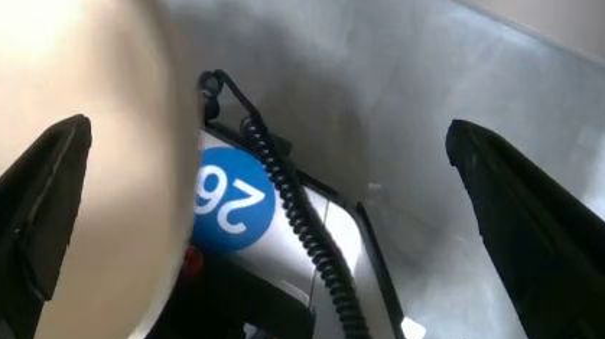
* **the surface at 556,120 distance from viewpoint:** 24.3 inches.
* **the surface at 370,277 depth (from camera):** 16.4 inches.
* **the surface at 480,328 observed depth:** 25.6 inches.
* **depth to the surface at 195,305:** 18.3 inches.
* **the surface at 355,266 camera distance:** 16.4 inches.
